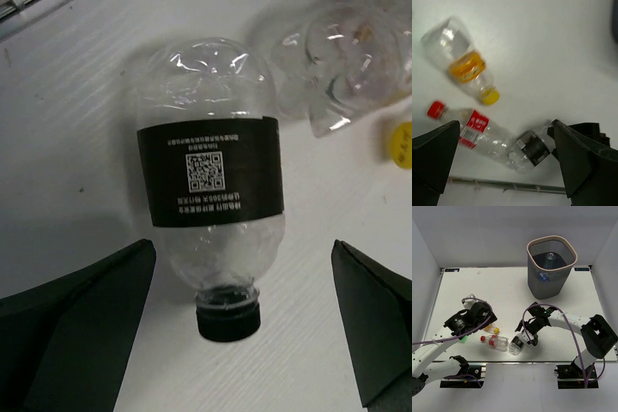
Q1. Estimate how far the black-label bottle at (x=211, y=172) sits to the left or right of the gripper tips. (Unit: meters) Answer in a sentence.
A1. The left-right offset of the black-label bottle at (x=211, y=172) with respect to the end effector is 0.011m to the left.

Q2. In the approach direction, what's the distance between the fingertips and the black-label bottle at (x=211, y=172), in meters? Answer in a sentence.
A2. Depth-wise, along the approach, the black-label bottle at (x=211, y=172) lies in front of the fingers by 0.014m.

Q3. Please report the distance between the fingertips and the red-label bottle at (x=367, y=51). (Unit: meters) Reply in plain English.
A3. Straight-line range from the fingertips to the red-label bottle at (x=367, y=51): 0.104m.

